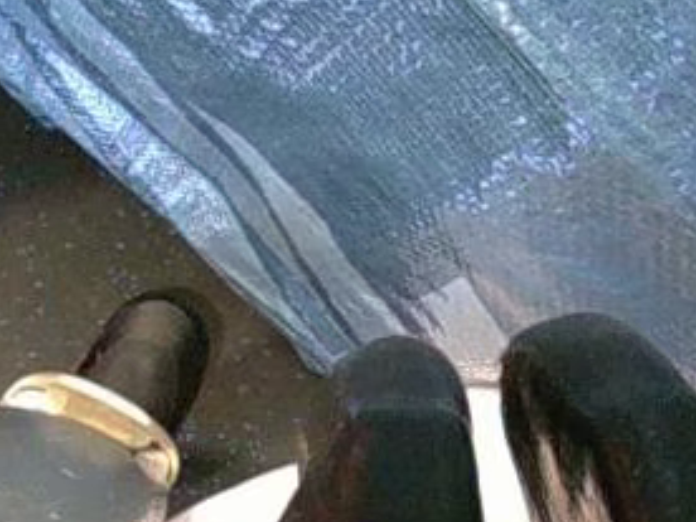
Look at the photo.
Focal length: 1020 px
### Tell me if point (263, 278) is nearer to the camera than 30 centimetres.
no

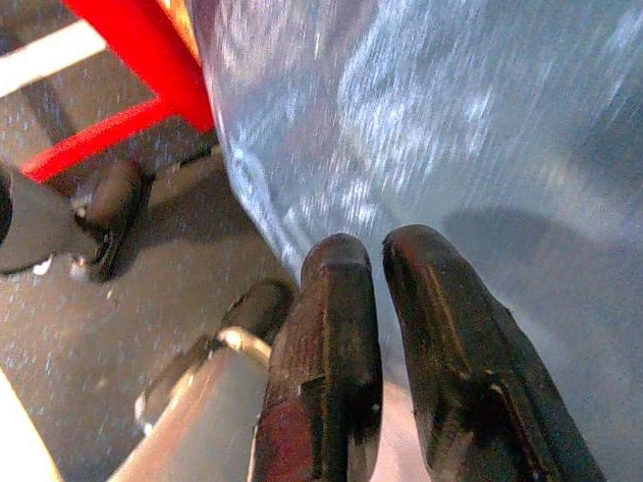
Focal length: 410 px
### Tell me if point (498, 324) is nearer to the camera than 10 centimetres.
yes

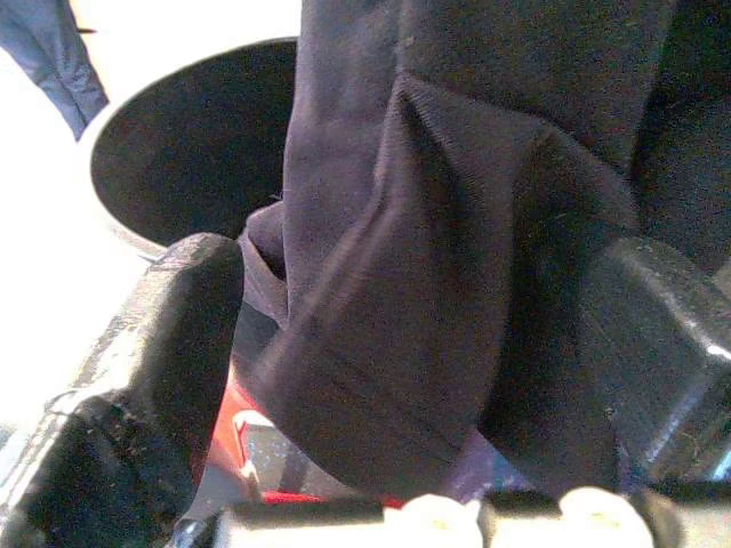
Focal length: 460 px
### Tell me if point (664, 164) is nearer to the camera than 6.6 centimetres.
no

